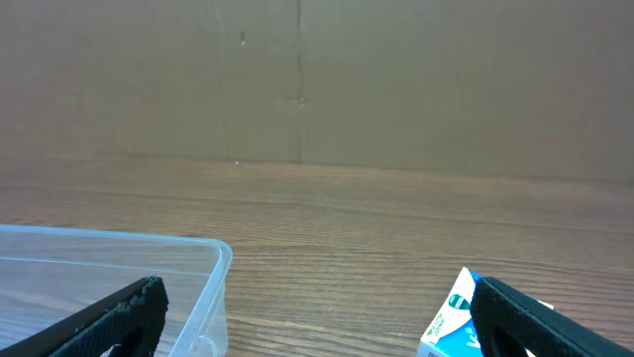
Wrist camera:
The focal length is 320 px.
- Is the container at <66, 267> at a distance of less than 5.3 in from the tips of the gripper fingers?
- no
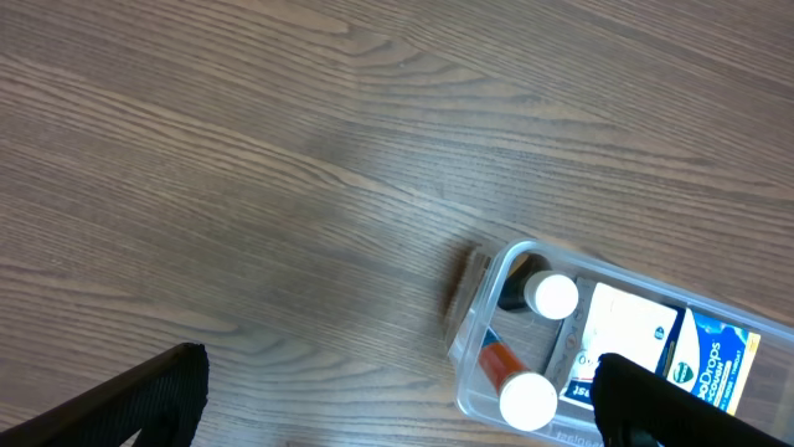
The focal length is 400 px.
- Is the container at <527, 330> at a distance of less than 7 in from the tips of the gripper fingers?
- no
